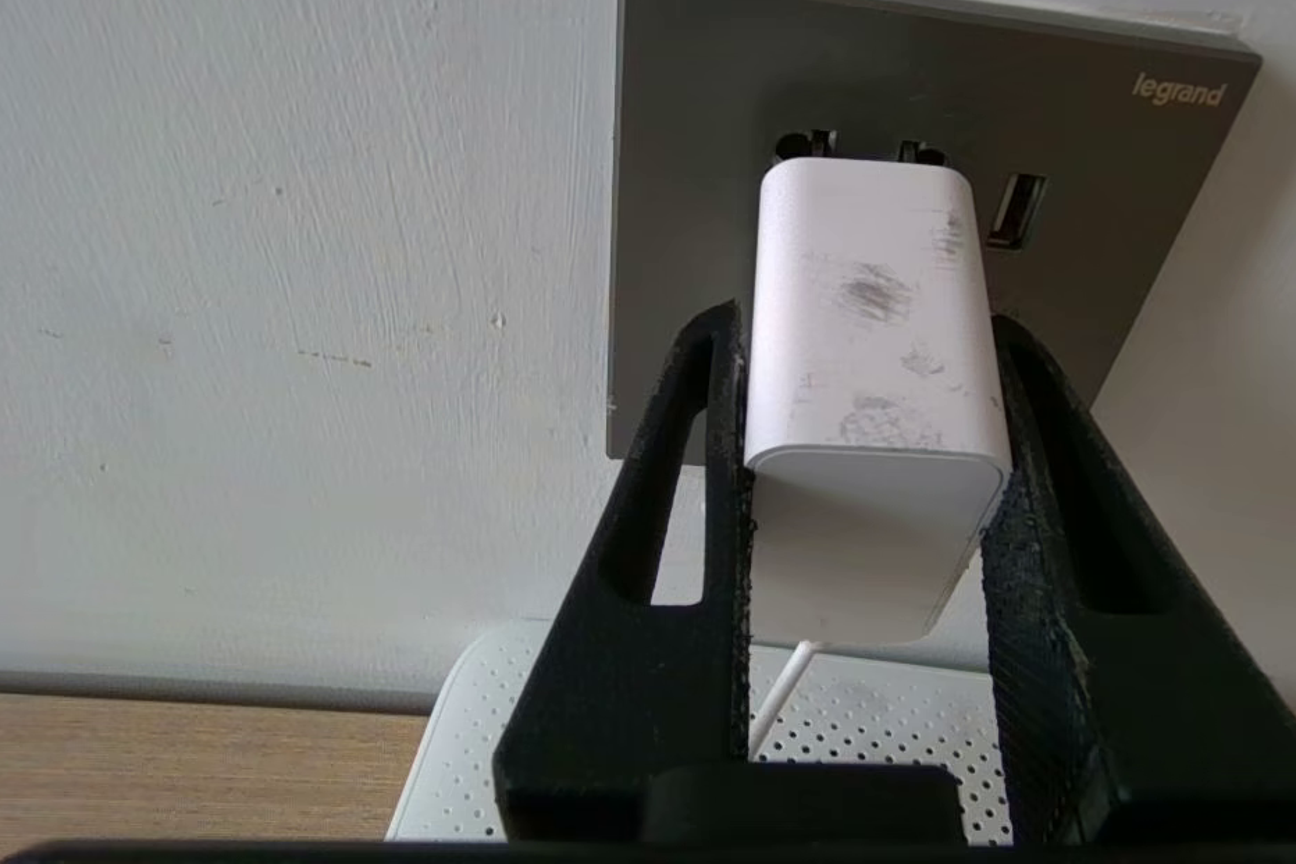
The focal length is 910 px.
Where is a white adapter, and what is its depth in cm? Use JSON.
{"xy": [867, 322], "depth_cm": 10.5}
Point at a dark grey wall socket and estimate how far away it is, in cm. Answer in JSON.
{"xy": [707, 141], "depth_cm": 13.0}
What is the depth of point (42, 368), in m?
0.169
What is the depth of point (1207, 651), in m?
0.075
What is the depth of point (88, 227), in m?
0.149
